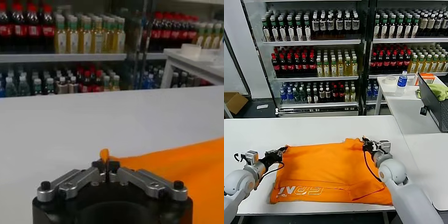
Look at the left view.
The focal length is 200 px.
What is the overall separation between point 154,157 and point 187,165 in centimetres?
4.5

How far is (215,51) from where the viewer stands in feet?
4.094

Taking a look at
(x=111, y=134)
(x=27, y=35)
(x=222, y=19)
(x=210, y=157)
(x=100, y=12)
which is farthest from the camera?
(x=222, y=19)

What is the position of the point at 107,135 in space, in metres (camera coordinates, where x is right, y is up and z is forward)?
(-0.009, -0.041, 0.344)

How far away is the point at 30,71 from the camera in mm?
1247

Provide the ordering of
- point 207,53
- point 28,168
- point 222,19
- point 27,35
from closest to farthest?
point 28,168 < point 27,35 < point 207,53 < point 222,19

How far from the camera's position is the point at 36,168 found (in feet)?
0.849

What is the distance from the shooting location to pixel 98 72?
4.099 feet

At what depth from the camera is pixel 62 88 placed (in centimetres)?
117.5

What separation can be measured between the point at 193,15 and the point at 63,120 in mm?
1689

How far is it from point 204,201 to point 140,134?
14.5 cm

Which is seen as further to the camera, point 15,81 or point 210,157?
point 15,81

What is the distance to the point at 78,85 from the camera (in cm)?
122.0

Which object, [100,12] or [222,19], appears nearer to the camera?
[100,12]

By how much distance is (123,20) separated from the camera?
3.856 feet

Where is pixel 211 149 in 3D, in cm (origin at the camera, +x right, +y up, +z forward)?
(15.6, -5.9, 33.2)

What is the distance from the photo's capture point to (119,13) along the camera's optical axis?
4.259ft

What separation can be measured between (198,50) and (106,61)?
1.971ft

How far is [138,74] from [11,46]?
744mm

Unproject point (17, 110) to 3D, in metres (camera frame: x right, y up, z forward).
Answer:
(-0.184, 0.003, 0.377)

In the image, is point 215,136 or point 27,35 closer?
point 215,136

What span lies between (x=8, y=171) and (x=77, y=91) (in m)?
1.018

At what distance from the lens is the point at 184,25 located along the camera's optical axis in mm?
1367
